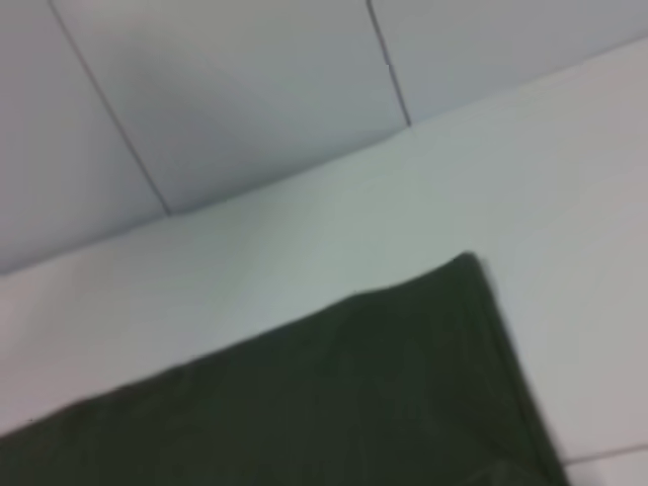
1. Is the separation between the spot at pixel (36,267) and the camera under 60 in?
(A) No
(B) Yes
(B)
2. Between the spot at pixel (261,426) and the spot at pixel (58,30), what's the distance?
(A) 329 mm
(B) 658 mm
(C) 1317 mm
(B)
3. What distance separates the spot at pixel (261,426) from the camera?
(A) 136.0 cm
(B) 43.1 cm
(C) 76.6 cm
(B)
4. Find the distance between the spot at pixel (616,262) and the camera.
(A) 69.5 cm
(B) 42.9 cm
(B)
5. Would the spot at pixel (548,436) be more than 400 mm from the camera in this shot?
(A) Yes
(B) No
(B)
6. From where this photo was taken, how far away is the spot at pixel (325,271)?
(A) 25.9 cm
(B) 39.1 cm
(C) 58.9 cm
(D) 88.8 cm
(C)
